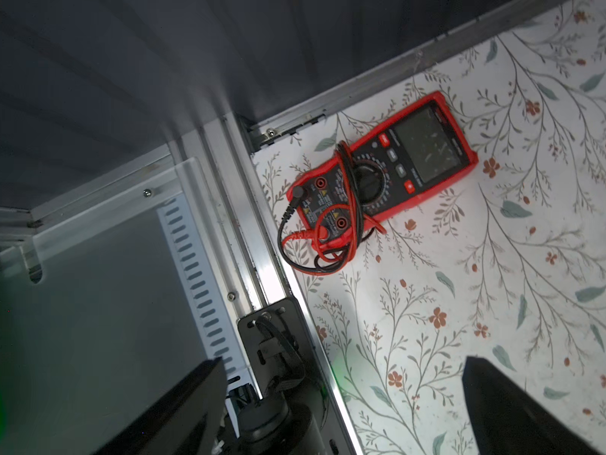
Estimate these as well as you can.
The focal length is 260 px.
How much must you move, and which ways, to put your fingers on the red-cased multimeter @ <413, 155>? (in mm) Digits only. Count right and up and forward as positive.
[67, 37, 176]
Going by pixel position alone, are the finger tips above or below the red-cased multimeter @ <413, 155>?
below
